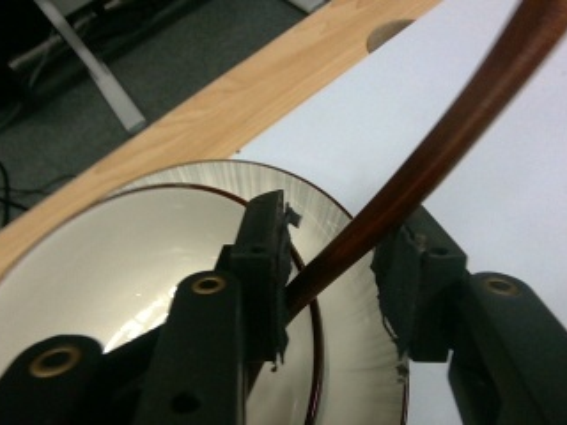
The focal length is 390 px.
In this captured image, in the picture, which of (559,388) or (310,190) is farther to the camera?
(310,190)

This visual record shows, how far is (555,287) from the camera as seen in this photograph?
0.497 ft

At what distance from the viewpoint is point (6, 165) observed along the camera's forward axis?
4.421ft

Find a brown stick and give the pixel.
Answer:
[442,140]

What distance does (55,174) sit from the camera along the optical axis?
126.3 centimetres

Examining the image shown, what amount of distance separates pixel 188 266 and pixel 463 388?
10.5cm

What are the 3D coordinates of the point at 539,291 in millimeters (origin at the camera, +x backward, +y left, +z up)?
(-152, -105, -32)

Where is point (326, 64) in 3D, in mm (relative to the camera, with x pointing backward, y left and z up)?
(-288, -33, 111)

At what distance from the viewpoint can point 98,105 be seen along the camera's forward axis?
1.398 metres

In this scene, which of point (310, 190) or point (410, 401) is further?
point (310, 190)

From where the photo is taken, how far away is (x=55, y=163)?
1290mm

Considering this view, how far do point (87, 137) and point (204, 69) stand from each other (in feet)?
1.507

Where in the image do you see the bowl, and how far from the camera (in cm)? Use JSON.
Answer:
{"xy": [124, 266], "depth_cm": 14.6}

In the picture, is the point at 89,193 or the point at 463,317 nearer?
the point at 463,317

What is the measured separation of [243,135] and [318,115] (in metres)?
0.063

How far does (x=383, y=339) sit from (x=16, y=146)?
63.87 inches

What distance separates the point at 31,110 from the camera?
1484 millimetres

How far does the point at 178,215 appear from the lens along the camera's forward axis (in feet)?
0.450

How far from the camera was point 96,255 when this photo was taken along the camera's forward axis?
14.2 centimetres
